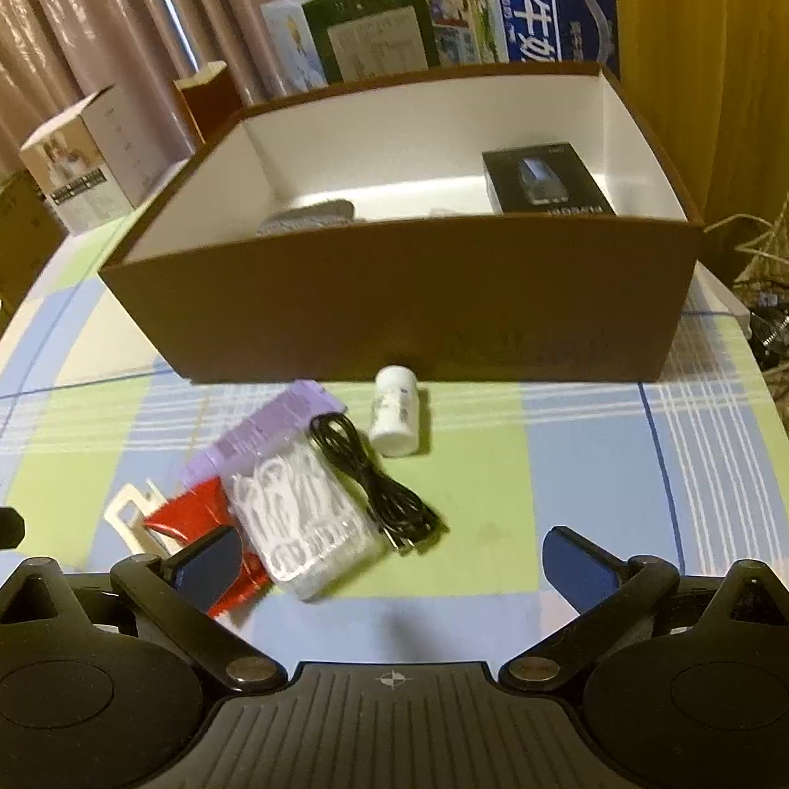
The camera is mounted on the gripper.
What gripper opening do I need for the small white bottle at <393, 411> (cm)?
2.8
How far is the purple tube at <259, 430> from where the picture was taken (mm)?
285
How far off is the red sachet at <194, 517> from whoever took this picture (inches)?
9.2
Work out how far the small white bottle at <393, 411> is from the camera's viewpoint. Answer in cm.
26.2
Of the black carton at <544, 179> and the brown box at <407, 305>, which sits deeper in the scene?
black carton
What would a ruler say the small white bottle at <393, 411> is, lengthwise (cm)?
5.4
